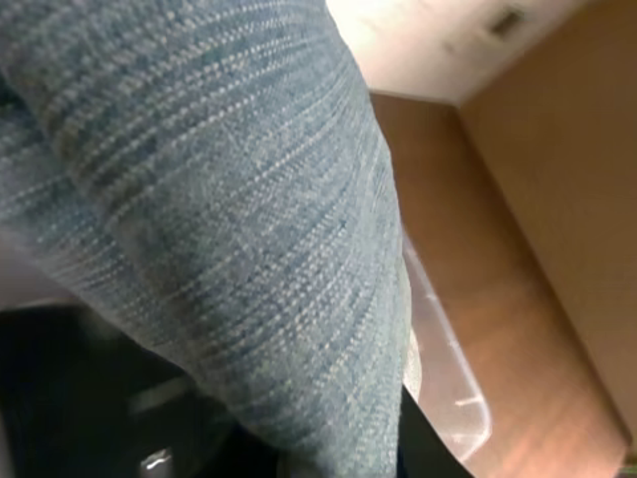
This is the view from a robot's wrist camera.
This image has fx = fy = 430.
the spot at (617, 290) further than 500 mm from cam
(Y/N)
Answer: Y.
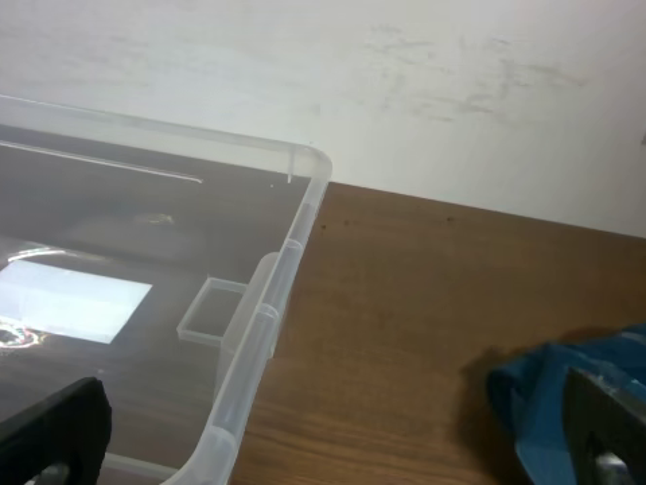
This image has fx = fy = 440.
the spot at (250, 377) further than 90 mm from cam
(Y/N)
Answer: Y.
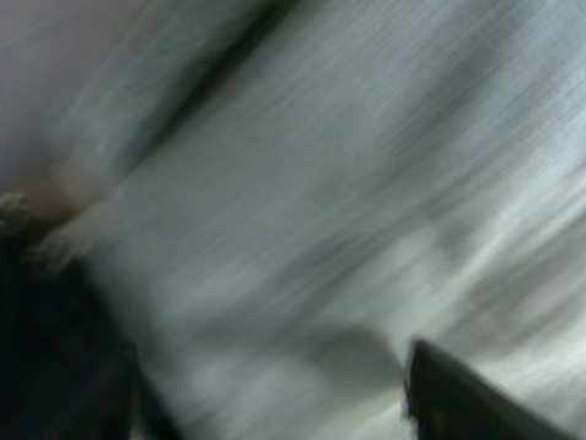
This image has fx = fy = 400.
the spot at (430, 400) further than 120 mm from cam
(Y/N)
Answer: N.
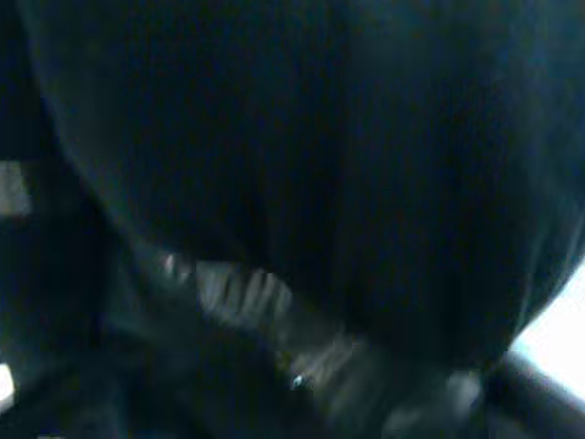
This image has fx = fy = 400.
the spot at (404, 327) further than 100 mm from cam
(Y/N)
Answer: N.
